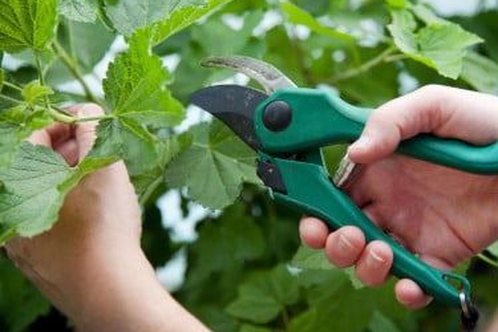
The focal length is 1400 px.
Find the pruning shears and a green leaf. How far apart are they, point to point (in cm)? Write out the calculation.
Pruning shears: at (319, 128), depth ~ 81.4 cm
Green leaf: at (137, 106), depth ~ 81.8 cm
Gap in the image plane ~ 10.7 cm
Depth gap = 81.8 - 81.4 = 0.4 cm
Total distance = sqrt(gap in the image plane**2 + depth gap**2) = sqrt(10.7**2 + 0.4**2) = 10.7 cm
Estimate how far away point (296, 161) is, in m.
0.83
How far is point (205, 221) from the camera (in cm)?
114.7
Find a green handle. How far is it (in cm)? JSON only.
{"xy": [351, 122], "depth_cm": 80.6}
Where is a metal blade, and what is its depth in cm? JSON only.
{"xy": [252, 71], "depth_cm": 85.2}
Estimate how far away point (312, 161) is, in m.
0.84
